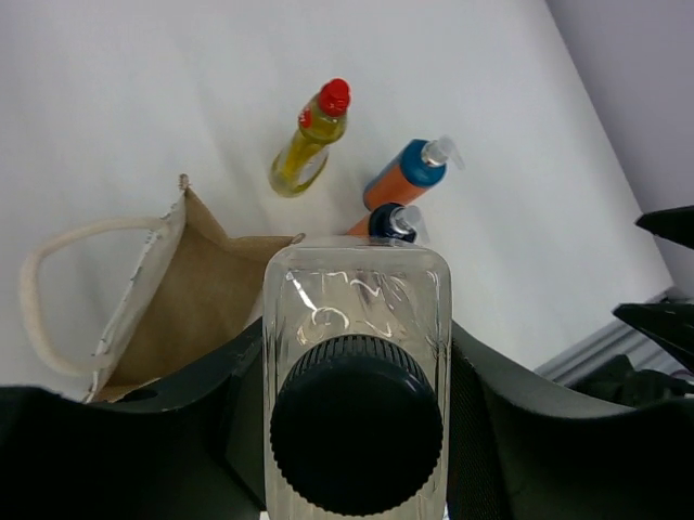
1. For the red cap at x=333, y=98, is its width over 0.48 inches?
yes
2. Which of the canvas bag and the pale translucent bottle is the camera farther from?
the canvas bag
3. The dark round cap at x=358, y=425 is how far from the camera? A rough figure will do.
3 inches
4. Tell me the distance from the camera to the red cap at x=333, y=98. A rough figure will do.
15 inches
